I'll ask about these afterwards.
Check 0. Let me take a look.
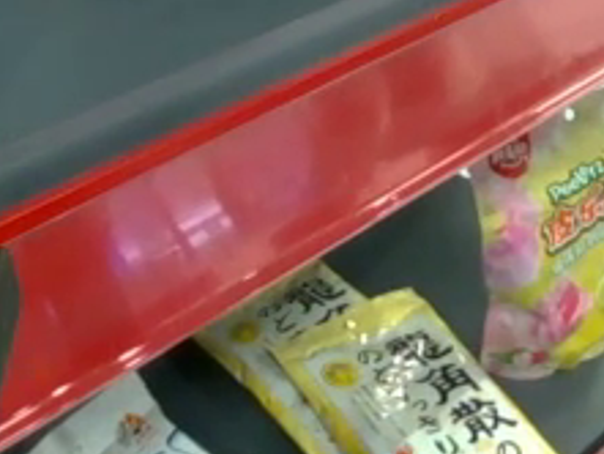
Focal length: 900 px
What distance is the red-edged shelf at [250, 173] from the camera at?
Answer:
211 mm
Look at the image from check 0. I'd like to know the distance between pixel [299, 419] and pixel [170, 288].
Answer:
429 mm
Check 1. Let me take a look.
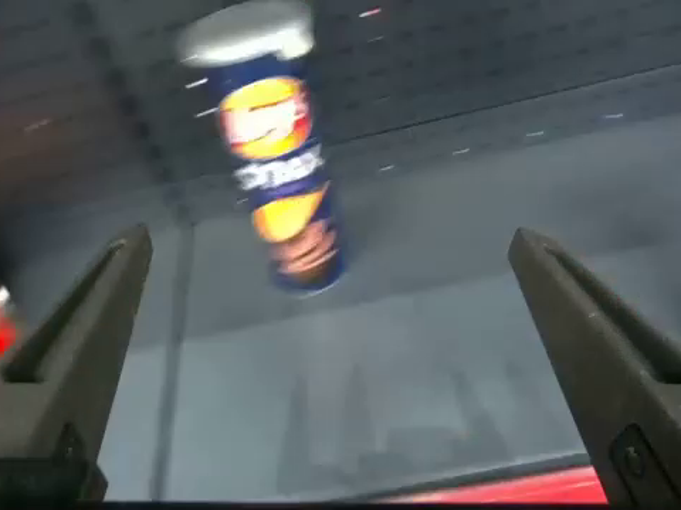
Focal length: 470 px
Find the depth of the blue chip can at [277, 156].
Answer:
282 mm
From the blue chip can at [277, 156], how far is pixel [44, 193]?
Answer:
308 mm
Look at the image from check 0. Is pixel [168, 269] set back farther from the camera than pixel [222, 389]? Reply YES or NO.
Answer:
NO
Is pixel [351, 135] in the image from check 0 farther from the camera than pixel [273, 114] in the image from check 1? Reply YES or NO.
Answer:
NO
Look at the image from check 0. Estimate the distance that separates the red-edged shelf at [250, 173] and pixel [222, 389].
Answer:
463 mm
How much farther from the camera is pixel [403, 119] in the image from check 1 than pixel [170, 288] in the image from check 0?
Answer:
238 mm
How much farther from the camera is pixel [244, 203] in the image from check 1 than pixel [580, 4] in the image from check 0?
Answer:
197 mm
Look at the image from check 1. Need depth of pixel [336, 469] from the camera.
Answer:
281 mm
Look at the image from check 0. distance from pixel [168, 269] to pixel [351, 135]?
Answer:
59 mm
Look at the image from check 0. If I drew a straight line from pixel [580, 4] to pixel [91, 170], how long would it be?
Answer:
162 mm
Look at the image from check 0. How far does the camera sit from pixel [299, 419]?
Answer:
614 mm
